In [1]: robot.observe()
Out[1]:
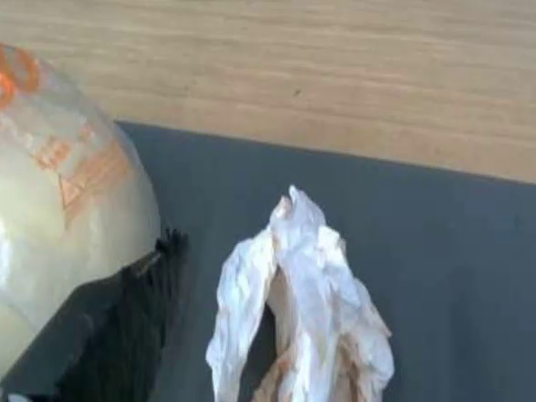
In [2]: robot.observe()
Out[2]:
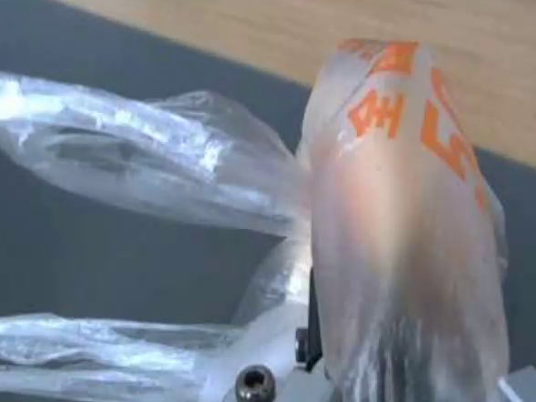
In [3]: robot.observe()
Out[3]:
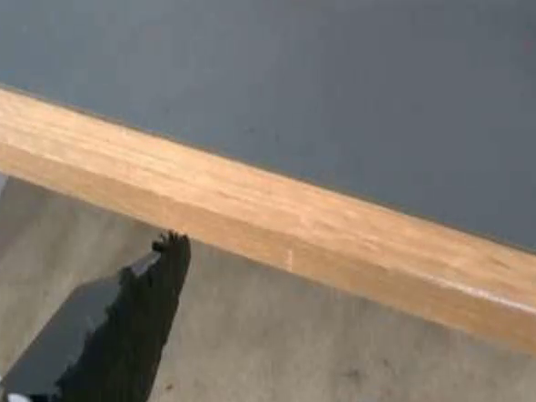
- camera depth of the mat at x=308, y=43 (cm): 32
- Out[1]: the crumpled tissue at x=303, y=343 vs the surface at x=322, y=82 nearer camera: crumpled tissue at x=303, y=343
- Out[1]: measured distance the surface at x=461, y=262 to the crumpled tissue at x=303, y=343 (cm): 9
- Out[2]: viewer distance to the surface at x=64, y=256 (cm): 20
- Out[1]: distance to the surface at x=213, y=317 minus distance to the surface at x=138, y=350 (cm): 7
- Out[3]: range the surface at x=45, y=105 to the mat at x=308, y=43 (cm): 18
